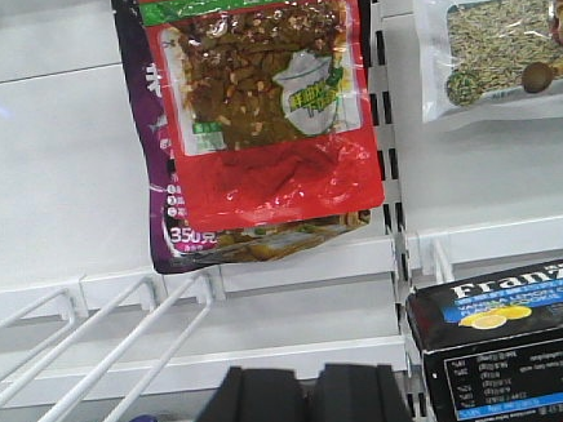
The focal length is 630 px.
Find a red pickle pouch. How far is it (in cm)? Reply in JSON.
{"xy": [255, 47], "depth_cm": 42.9}
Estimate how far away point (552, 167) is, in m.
0.546
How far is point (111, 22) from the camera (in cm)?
52.3
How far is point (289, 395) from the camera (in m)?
0.105
